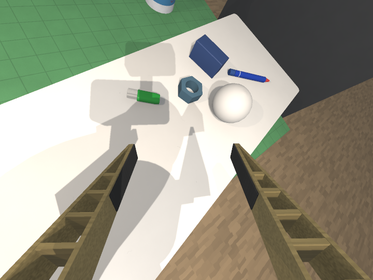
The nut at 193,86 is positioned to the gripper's right.
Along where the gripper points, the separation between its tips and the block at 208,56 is 9.0 inches.
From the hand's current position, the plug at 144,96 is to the left.
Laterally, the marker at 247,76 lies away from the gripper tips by 5.5 inches right.
